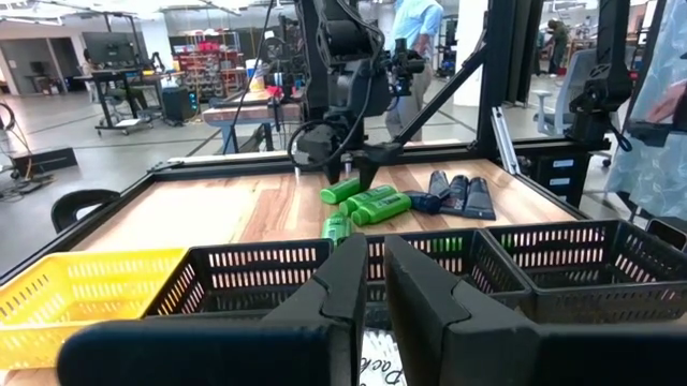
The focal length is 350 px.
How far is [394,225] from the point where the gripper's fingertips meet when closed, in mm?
483

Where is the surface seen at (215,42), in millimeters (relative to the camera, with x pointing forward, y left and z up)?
(4218, 1592, 1878)

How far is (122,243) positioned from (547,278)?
2.192 ft

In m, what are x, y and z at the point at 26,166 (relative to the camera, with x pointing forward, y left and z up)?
(3.324, 3.088, 0.283)

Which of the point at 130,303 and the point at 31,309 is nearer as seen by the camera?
the point at 31,309

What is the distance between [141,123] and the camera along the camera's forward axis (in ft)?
14.76

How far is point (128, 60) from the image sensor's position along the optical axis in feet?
13.79

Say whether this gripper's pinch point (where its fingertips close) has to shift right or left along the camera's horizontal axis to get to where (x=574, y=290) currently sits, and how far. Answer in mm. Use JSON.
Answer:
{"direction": "right", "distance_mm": 186}

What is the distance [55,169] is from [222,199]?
12.269ft

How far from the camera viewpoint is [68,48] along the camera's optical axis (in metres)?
4.45

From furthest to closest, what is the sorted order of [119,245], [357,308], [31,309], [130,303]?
[119,245]
[130,303]
[31,309]
[357,308]

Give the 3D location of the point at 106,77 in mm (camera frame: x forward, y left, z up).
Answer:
(4116, 2858, 1416)

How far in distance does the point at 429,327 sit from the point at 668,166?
3.42 metres

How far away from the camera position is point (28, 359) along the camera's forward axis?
1.044 ft

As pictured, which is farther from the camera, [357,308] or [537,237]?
[537,237]

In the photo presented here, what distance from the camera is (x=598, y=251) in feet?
1.41

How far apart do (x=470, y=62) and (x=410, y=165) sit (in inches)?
11.50

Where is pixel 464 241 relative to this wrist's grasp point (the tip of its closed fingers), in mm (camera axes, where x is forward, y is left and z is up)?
(304, -131, -36)

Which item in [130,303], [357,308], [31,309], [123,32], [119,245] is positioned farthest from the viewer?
[123,32]

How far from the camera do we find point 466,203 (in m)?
0.62

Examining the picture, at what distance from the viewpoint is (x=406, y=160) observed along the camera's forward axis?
92.5 cm

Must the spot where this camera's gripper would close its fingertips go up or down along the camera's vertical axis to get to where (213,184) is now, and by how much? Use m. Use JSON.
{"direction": "up", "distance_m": 0.047}

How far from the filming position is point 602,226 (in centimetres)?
42.2

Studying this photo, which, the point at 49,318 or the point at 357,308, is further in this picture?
the point at 49,318

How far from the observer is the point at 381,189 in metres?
0.65

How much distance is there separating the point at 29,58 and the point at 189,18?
2.06m

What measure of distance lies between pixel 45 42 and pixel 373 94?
5664 millimetres
